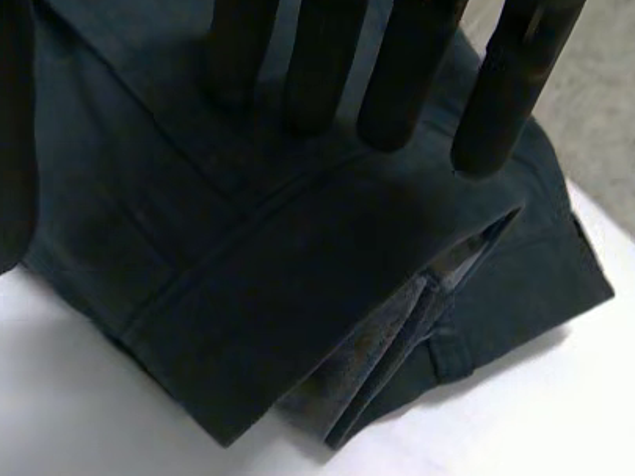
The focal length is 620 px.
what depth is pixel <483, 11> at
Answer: 64.9 cm
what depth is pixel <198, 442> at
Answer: 17.8 cm
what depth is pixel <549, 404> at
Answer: 28.9 cm
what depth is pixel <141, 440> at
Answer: 16.8 cm
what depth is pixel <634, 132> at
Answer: 59.5 cm
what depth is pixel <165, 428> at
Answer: 17.4 cm
